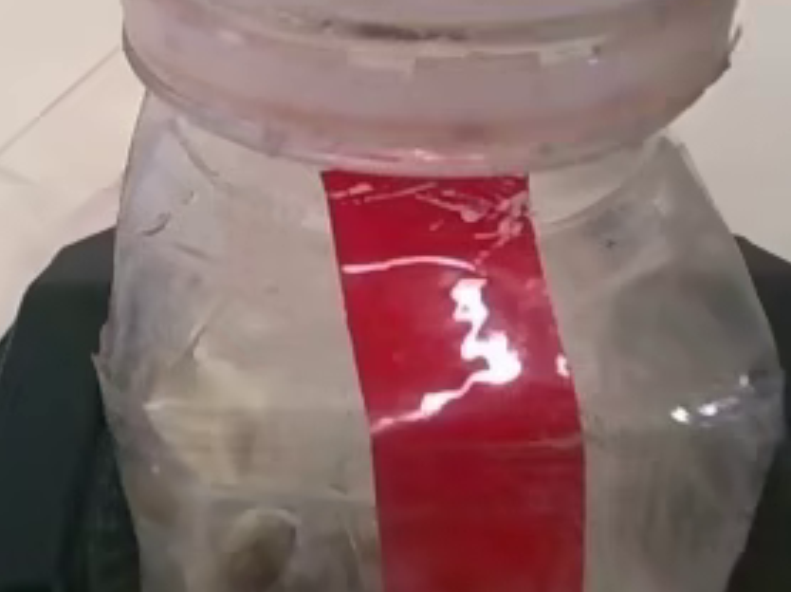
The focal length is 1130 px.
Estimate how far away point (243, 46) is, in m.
0.061
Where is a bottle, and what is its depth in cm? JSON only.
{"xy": [445, 382], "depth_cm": 5.9}
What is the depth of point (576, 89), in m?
0.060
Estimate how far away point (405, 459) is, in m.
0.059
